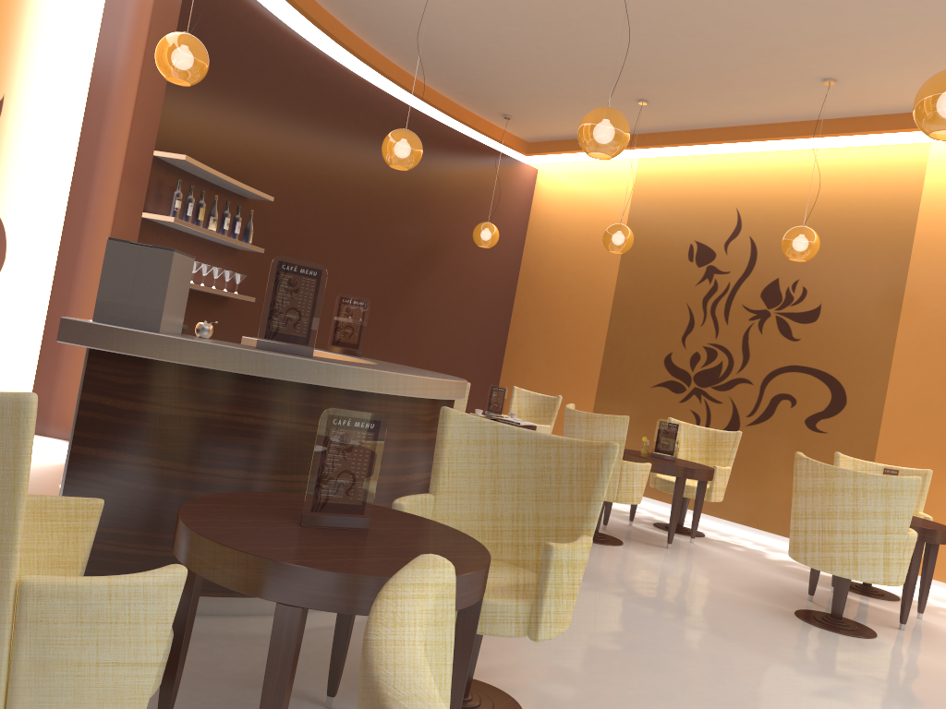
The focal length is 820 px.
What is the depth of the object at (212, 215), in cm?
643.1
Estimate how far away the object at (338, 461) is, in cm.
232.8
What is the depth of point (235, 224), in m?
6.696
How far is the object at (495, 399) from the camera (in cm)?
837.6
